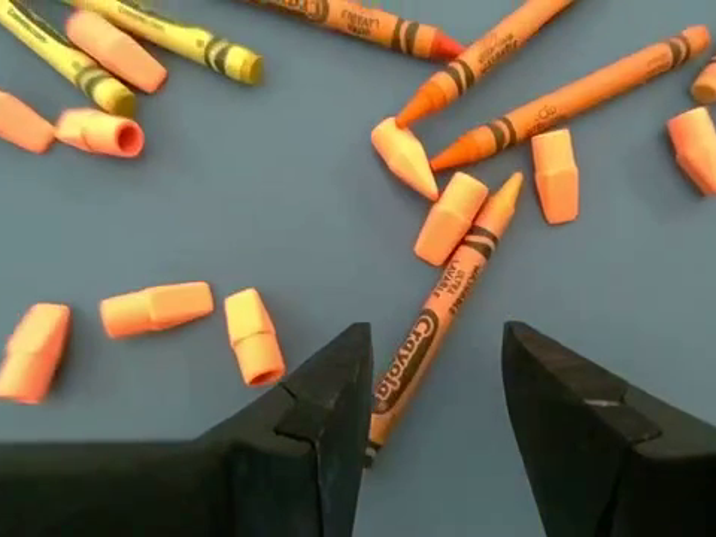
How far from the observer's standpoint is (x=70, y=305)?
131mm

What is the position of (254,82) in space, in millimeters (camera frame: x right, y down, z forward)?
(-29, -53, 139)

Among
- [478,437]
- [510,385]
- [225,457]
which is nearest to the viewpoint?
[225,457]

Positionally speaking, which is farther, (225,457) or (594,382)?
(594,382)

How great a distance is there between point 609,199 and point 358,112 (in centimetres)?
7.6

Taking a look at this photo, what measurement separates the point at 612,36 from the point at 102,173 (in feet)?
0.508

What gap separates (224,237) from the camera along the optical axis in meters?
0.134

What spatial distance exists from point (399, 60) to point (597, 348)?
99 mm

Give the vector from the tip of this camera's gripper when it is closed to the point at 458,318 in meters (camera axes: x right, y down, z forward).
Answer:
(0.009, -0.004, 0.021)

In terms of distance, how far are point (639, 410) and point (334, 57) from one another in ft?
0.400

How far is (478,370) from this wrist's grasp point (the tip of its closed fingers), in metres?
0.024

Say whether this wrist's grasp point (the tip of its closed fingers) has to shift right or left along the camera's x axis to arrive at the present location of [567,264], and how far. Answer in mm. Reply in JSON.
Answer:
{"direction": "right", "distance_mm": 40}

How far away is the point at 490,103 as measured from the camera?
0.139m

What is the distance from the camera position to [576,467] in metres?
0.071

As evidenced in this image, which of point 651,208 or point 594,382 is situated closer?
point 594,382

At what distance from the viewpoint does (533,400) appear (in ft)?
0.279

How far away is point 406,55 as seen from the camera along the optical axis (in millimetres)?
142

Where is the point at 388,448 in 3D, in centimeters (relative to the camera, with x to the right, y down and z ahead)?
(0.8, 4.6, 12.3)

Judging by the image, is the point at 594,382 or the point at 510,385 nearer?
the point at 594,382

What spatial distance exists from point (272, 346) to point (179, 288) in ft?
0.093

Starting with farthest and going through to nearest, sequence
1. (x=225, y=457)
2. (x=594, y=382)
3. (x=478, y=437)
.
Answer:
(x=478, y=437) → (x=594, y=382) → (x=225, y=457)

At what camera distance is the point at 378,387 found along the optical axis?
0.406ft

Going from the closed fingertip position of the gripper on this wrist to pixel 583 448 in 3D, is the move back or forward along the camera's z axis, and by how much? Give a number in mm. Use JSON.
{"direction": "back", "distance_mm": 40}

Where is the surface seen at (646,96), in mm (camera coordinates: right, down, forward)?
(87, -52, 139)

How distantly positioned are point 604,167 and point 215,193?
11.1 centimetres

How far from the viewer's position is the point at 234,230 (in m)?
0.134

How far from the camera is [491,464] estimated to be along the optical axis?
122 millimetres
